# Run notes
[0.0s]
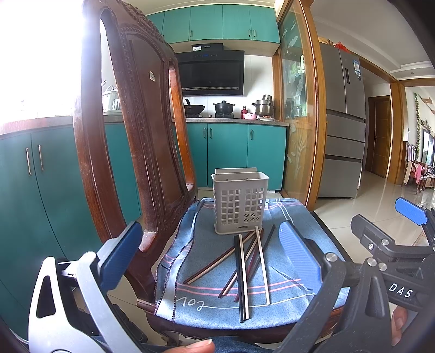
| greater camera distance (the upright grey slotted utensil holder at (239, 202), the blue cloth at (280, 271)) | the upright grey slotted utensil holder |
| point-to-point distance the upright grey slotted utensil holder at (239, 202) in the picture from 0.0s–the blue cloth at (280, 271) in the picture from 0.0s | 0.18 metres |
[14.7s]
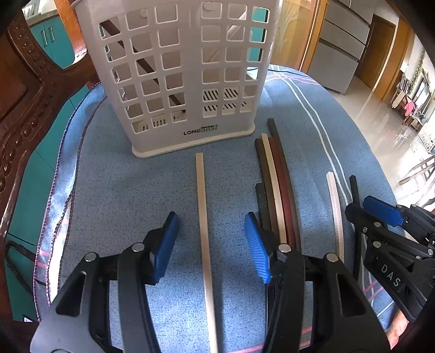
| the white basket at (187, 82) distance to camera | 0.11 metres |
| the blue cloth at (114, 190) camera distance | 0.14 metres |
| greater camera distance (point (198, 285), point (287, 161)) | point (287, 161) |
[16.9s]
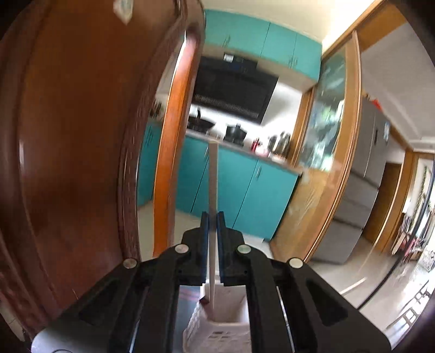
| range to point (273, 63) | 1.34 metres |
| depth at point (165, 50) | 0.15 metres |
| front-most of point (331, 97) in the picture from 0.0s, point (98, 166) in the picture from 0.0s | point (98, 166) in the picture from 0.0s |
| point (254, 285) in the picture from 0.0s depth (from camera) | 0.22 metres |
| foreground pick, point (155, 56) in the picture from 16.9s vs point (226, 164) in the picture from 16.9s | point (155, 56) in the picture from 16.9s |
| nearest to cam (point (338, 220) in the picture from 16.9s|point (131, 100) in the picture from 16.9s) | point (131, 100) in the picture from 16.9s |
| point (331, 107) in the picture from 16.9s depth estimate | 1.04 metres |
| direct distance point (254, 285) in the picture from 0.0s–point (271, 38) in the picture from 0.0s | 2.15 metres |
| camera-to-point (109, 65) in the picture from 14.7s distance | 0.08 metres |
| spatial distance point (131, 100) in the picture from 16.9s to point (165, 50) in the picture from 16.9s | 0.08 metres |
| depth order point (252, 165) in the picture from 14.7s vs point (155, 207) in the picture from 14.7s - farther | point (252, 165) in the picture from 14.7s |
